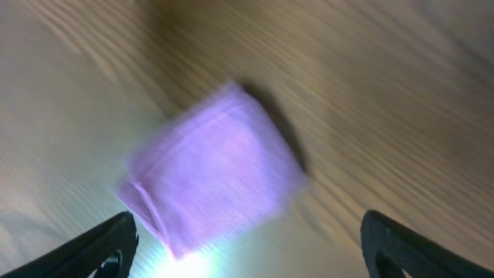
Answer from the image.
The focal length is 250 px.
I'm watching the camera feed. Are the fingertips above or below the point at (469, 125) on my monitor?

Below.

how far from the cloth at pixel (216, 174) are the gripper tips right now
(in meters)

About 0.123m.

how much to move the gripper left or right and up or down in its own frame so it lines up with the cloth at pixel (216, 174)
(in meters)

0.025m left, 0.046m down.

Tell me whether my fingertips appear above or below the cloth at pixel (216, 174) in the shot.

Below.

